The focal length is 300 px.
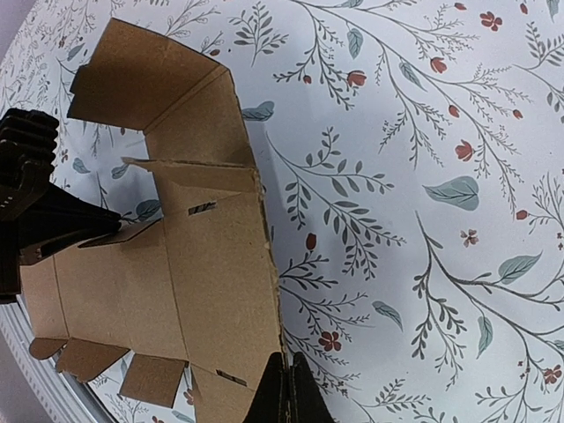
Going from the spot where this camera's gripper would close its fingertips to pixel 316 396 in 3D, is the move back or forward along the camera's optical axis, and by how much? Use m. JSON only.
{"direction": "back", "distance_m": 0.028}

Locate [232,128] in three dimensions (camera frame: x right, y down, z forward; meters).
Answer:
(-0.027, -0.044, 0.156)

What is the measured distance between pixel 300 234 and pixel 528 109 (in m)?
0.166

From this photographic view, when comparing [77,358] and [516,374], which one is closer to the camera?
[516,374]

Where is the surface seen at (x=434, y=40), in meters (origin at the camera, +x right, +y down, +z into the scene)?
(0.095, -0.107, 0.153)

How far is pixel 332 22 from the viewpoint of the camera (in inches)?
6.77

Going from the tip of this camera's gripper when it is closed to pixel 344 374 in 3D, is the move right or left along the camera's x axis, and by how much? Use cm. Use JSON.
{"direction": "right", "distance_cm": 3.7}

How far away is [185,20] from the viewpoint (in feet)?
0.674

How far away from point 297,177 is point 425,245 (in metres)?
0.084

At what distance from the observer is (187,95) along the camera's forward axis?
166mm

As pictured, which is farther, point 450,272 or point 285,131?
point 285,131

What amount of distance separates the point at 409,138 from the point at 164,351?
0.226 meters

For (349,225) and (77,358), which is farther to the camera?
(77,358)

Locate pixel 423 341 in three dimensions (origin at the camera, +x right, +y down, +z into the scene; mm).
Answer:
(83, 78, 153)

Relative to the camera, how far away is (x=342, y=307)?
0.550ft

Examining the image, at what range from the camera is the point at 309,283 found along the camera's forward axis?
0.570ft

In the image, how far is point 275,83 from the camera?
0.182 metres

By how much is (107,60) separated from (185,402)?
242 mm

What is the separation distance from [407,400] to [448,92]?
193 mm

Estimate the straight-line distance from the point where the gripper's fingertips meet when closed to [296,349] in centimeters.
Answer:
8.9

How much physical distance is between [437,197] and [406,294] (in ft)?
0.189

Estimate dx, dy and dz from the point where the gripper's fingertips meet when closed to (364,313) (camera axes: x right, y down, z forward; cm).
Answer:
(4.6, 0.8, 7.1)

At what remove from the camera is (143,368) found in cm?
19.5

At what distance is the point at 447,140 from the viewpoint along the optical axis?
6.00 inches

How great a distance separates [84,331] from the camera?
0.738 feet
